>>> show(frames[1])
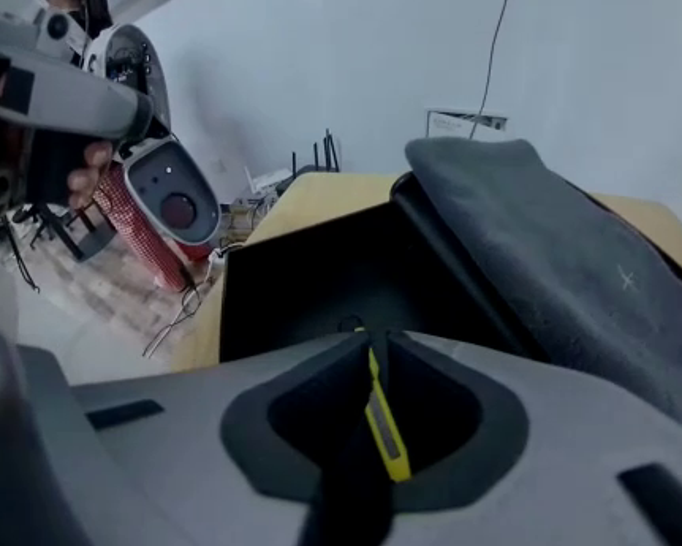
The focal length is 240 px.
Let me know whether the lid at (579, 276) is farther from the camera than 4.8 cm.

Yes

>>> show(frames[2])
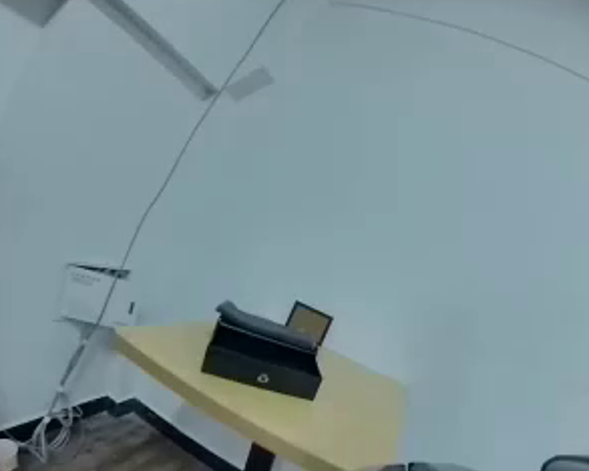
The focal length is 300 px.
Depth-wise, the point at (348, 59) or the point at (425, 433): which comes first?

point at (425, 433)

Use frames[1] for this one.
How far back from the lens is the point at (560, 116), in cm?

41.3

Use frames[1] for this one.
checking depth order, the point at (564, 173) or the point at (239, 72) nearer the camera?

point at (564, 173)

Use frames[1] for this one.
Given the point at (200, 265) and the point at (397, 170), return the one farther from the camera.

point at (200, 265)

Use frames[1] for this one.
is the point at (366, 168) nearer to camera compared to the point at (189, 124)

Yes

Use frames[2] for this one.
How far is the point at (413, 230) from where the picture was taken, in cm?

97.6

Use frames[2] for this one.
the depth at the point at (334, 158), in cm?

114.1

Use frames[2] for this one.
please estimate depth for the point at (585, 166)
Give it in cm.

77.6

